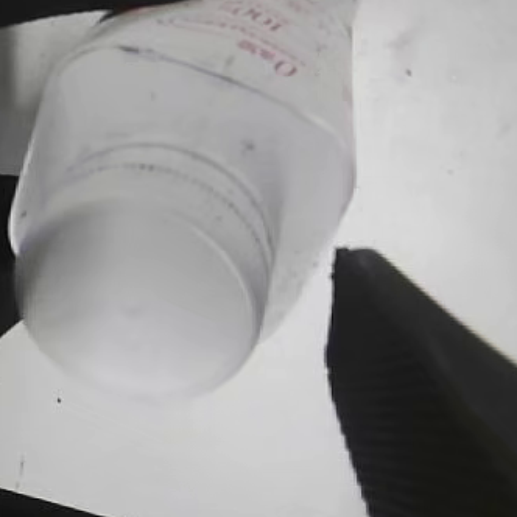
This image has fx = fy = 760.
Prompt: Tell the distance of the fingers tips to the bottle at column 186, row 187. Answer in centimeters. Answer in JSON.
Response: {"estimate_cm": 2.1}

